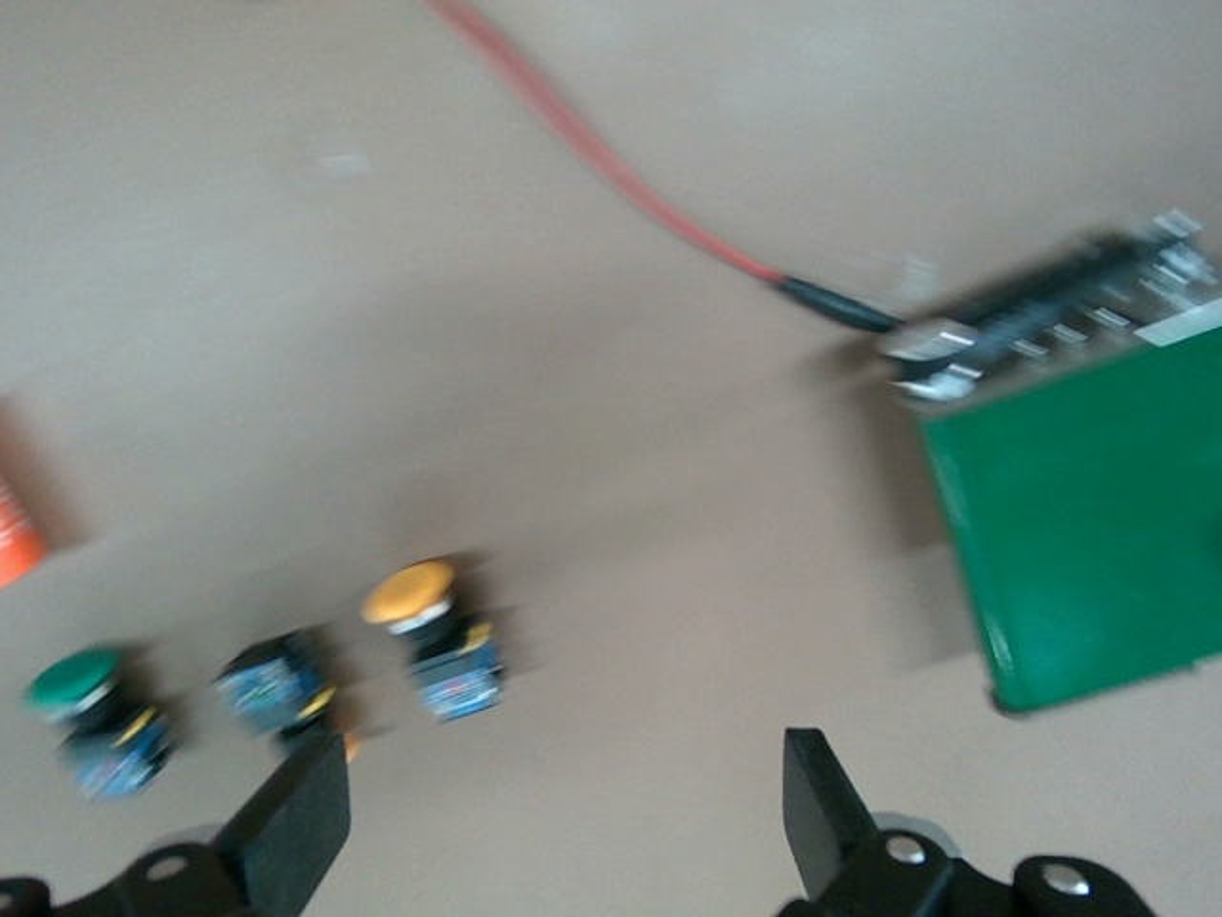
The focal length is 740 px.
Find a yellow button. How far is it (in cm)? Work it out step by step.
Location: (417, 587)
Edges: (363, 618), (452, 569)
Apparent size = √((452 - 363)² + (618 - 569)²) = 102 px
Real size ≈ 4.8 cm
Distance = focal length × real size / apparent size = 740 × 4.8 / 102 = 34.8 cm
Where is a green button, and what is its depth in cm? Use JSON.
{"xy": [86, 669], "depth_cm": 38.9}
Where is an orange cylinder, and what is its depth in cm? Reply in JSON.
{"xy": [23, 549], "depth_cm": 35.9}
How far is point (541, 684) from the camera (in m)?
0.407
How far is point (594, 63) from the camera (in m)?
0.289
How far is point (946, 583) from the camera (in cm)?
37.5
